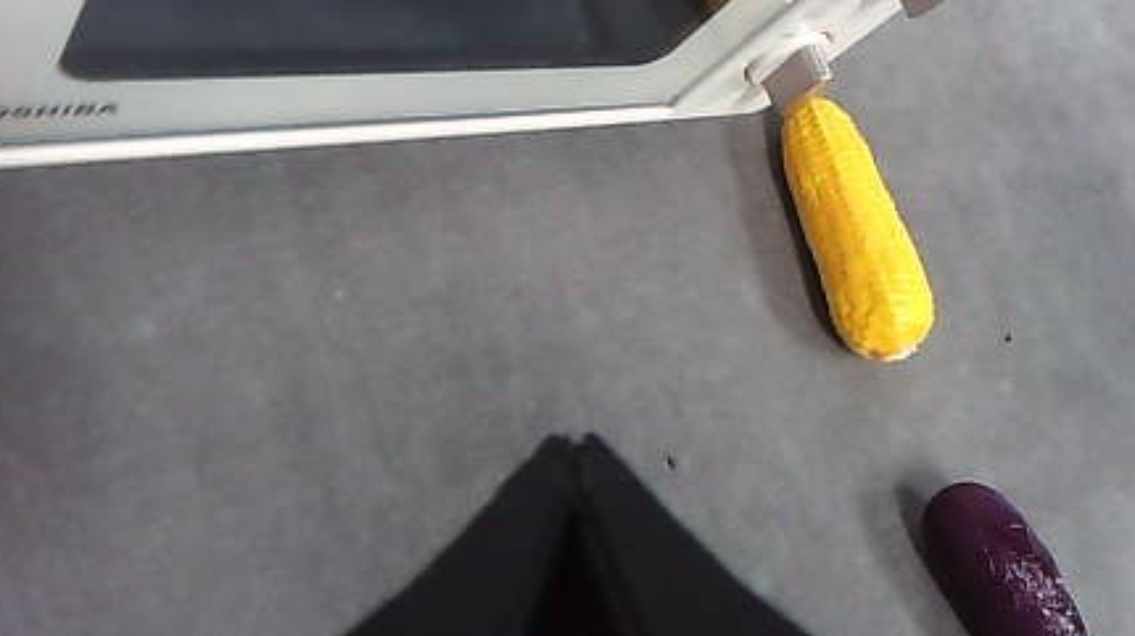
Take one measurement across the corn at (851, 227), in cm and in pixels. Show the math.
Physical size ~ 4.0 cm
Opposite edges: (810, 241), (895, 213)
Size in the image = sqrt((895 - 810)**2 + (241 - 213)**2) = 89 px
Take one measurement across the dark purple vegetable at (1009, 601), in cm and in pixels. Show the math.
Physical size ~ 4.5 cm
Opposite edges: (964, 624), (1060, 576)
Size in the image = sqrt((1060 - 964)**2 + (624 - 576)**2) = 107 px
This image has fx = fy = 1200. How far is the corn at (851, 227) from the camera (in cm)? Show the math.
Distance from the camera = focal length * physical size / size in the image = 1200 * 4.0 / 89 = 53.9 cm
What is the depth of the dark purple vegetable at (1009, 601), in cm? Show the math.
Distance from the camera = focal length * physical size / size in the image = 1200 * 4.5 / 107 = 50.5 cm
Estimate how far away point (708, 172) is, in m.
0.552
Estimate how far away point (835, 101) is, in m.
0.631
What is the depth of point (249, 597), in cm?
36.3
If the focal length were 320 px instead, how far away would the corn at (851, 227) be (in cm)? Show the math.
Distance from the camera = focal length * physical size / size in the image = 320 * 4.0 / 89 = 14.4 cm
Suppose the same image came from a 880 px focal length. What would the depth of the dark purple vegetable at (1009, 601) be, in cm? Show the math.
Distance from the camera = focal length * physical size / size in the image = 880 * 4.5 / 107 = 37.0 cm
